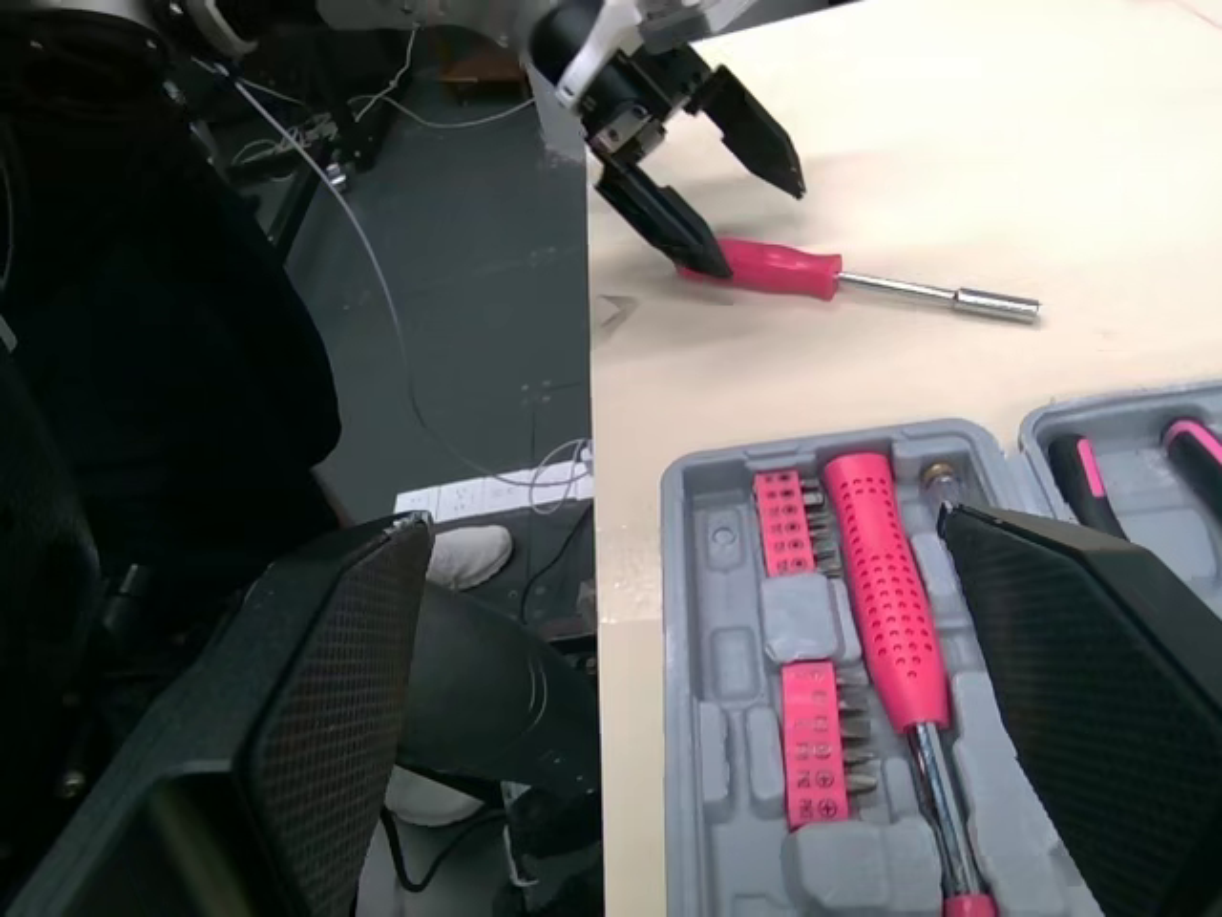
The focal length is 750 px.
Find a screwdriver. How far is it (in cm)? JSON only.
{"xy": [770, 268], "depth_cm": 36.7}
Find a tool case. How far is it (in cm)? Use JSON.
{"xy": [739, 625], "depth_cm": 25.7}
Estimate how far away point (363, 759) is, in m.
0.07
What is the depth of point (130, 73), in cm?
31.3
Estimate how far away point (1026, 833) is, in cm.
19.4
